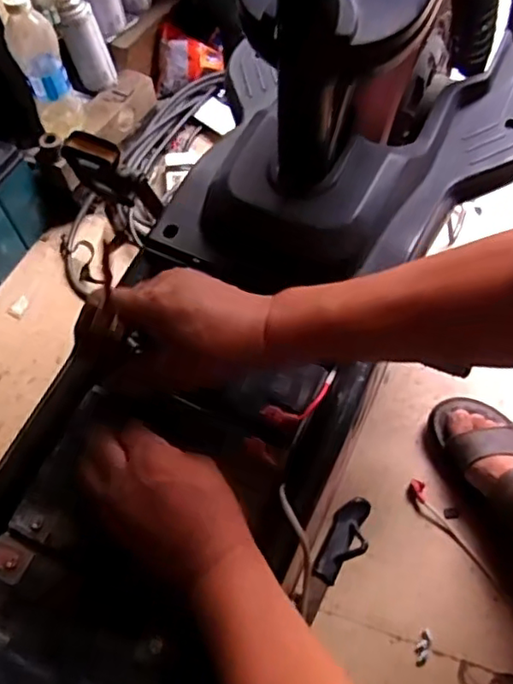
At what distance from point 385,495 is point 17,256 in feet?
2.222

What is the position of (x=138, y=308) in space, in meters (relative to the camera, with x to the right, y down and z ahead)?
(-0.082, -0.024, 0.431)

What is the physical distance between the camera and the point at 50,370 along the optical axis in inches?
36.38

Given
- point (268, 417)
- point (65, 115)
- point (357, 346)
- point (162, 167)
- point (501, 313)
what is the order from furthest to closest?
point (162, 167) > point (65, 115) > point (268, 417) > point (357, 346) > point (501, 313)

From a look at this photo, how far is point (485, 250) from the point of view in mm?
379

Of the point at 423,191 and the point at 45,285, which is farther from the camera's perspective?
the point at 45,285

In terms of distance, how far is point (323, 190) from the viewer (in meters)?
0.555

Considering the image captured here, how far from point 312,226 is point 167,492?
25.9 centimetres

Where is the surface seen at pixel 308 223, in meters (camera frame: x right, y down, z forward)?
(0.046, -0.106, 0.541)

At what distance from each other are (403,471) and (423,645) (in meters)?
0.200

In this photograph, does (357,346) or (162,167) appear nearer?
(357,346)

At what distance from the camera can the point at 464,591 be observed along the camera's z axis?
754 millimetres

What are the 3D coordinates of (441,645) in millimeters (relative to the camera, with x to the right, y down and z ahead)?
(213, 348, 727)

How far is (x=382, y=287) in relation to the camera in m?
0.410

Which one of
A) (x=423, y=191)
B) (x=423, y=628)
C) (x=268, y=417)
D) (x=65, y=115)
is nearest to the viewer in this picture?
(x=268, y=417)

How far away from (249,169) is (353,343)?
0.231 m

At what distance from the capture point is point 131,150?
109.0cm

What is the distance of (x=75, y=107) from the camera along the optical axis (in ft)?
3.243

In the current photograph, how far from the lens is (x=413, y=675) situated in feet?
2.338

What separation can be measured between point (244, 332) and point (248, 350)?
1.4 cm

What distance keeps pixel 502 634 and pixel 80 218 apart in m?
0.852

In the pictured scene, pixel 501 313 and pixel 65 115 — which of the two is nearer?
pixel 501 313

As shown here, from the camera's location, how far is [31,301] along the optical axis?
38.63 inches
